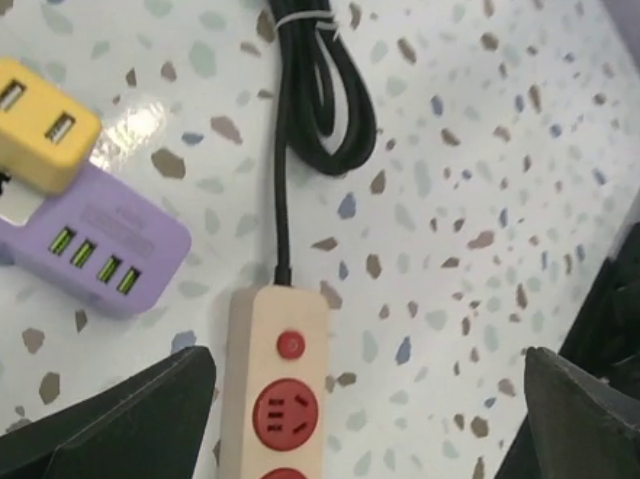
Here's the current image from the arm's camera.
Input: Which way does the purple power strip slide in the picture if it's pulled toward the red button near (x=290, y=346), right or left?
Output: right
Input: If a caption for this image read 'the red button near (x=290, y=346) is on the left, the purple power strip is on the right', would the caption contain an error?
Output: yes
